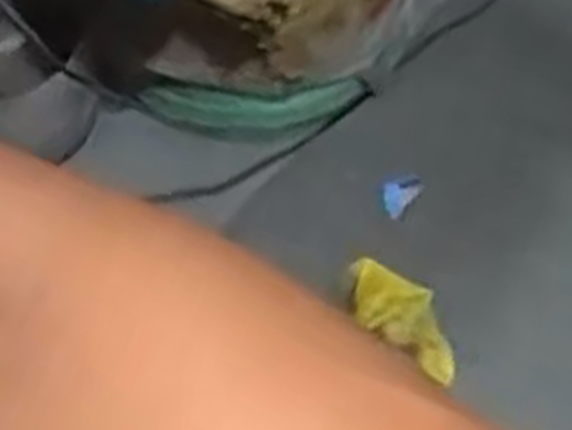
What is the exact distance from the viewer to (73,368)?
0.878 feet

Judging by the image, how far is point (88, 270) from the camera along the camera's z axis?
276mm

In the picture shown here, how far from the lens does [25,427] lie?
27.0 centimetres

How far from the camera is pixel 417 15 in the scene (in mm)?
1015

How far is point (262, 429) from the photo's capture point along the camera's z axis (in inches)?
9.96

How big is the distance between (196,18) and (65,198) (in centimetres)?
57.9

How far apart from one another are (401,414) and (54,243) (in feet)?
0.288

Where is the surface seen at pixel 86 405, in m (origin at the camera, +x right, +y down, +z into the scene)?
(-0.043, 0.041, 0.265)

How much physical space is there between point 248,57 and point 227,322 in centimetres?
60.3

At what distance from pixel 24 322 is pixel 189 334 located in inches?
1.55

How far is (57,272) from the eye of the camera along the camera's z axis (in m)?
0.276

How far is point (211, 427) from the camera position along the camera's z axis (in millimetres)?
255

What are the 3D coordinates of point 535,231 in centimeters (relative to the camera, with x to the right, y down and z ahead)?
(18.6, 1.2, 90.8)

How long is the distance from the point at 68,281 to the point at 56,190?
1.03 inches

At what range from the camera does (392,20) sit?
902 millimetres

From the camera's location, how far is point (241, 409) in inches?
10.00

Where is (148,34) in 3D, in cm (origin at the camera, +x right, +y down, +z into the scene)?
(-10.2, -13.3, 88.8)
